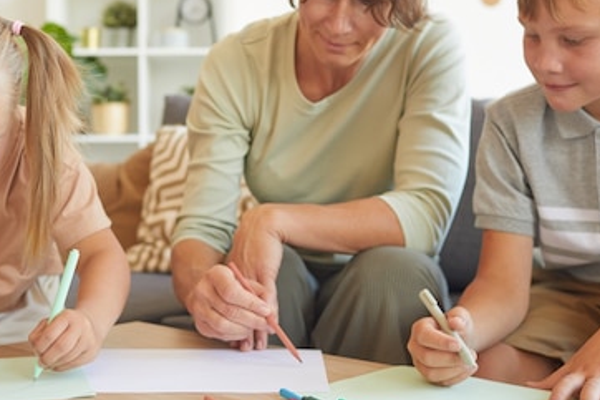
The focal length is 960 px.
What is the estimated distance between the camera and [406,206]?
135cm

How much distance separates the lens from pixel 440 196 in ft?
4.57

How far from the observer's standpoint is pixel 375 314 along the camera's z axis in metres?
1.24

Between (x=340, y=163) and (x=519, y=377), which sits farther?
(x=340, y=163)

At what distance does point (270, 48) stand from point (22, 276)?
0.53 metres

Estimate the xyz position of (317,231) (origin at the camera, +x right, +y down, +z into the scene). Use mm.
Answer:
(24, 43, 1323)

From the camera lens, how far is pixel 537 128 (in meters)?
1.29

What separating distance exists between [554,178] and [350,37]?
35cm

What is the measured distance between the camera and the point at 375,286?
4.07 feet

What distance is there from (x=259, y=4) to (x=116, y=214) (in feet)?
6.86

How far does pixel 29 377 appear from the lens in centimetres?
101

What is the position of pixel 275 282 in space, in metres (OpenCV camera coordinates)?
(-0.03, 0.11, 1.32)

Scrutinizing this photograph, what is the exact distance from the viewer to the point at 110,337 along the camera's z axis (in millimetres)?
1245

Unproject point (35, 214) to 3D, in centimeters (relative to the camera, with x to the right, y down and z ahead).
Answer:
(-35, 2, 127)

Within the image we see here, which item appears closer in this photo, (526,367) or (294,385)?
(294,385)

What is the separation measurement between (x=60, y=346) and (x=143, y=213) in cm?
123

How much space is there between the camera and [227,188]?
1490 mm

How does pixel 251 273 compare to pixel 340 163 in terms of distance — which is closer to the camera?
pixel 251 273

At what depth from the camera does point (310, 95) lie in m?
1.53

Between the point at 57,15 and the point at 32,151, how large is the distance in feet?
8.89

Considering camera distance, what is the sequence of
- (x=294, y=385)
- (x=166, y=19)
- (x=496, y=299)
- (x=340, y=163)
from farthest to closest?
(x=166, y=19), (x=340, y=163), (x=496, y=299), (x=294, y=385)

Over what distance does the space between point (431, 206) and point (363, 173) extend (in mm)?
157

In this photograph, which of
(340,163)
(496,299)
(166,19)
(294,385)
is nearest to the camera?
(294,385)
